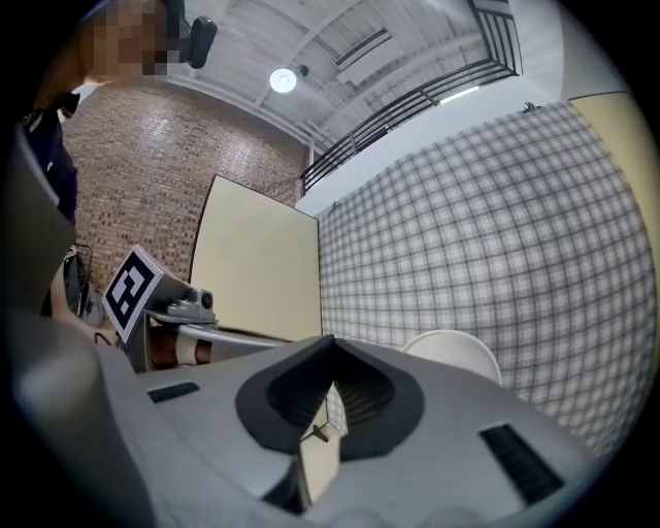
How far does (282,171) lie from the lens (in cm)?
294.8

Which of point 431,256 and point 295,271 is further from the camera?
point 295,271

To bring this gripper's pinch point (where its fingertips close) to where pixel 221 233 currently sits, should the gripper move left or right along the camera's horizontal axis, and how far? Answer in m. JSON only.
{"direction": "left", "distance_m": 0.598}

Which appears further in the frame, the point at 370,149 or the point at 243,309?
the point at 370,149

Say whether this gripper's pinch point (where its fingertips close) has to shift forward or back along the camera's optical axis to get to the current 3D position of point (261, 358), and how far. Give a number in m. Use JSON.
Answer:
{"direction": "back", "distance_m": 0.036}

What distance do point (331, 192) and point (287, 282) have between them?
1757 millimetres

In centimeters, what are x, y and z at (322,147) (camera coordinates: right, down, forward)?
(-24.4, -306.8, 362.3)

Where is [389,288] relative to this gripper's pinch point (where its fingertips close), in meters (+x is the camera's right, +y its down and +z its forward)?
(0.284, 0.070, 0.609)

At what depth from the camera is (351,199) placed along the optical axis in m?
1.018

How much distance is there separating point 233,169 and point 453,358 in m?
3.314

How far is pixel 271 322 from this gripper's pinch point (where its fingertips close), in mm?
902

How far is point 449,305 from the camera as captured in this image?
0.493 metres

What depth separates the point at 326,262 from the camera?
1.177 m

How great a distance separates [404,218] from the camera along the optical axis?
0.682 meters

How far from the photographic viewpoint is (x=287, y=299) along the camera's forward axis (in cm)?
98.5

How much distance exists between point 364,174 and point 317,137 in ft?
8.921

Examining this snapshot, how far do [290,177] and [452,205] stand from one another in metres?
3.334

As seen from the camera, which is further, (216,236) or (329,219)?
(329,219)

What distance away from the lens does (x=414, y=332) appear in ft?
1.917

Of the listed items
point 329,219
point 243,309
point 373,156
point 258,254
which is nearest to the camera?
point 243,309

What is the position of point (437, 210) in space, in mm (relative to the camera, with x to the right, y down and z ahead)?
(444, -216, 561)

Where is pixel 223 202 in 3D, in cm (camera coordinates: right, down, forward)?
(-62.9, -34.9, 76.9)

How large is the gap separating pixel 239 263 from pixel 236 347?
0.835m

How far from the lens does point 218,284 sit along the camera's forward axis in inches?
27.51

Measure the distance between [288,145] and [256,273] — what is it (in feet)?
12.256

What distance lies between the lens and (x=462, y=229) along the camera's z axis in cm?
48.7

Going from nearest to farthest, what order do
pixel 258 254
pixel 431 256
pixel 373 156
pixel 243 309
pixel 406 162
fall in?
1. pixel 431 256
2. pixel 406 162
3. pixel 243 309
4. pixel 258 254
5. pixel 373 156
